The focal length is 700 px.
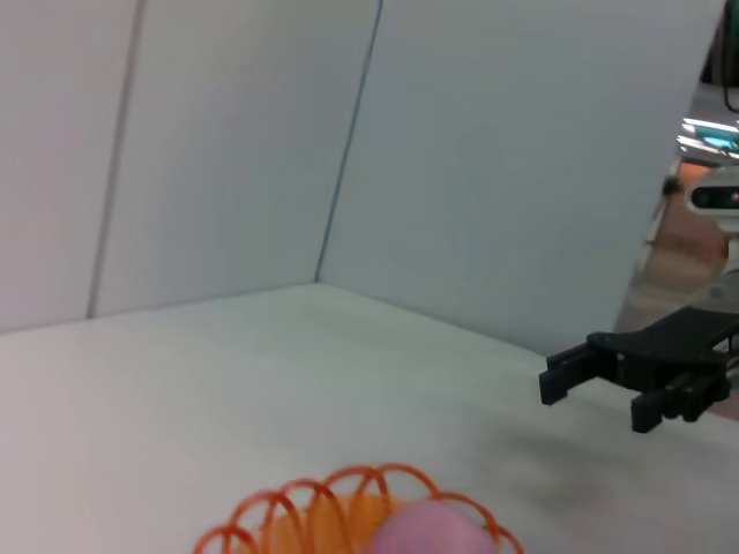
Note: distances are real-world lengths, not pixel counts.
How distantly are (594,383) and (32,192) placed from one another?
54.8 cm

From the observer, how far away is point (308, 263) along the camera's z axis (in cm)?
84.5

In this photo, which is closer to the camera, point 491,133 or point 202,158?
point 202,158

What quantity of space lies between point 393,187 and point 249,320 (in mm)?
264

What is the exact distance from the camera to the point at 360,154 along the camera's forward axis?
840 mm

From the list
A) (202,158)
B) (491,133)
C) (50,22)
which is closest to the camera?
(50,22)

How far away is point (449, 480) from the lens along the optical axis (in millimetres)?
439

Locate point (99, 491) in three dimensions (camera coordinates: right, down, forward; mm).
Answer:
(-127, 103, 344)

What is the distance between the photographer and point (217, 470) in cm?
38.7

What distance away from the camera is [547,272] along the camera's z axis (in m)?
0.78

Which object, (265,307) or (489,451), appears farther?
(265,307)

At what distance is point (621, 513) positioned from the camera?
1.488ft

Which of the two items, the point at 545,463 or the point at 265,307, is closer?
the point at 545,463

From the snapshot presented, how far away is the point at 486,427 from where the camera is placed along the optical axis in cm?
54.1

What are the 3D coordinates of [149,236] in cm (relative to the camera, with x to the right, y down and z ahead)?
(-17.9, -3.7, 59.8)

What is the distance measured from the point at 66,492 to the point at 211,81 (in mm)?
386

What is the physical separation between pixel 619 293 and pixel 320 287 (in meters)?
0.34

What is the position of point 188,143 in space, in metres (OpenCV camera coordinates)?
(-0.148, -0.117, 0.606)

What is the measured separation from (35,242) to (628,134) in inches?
22.43

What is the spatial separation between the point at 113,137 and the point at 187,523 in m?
0.32

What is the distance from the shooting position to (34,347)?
19.36 inches

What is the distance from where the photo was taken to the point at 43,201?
0.50m

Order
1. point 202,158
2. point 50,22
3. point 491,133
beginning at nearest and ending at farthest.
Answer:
point 50,22 < point 202,158 < point 491,133
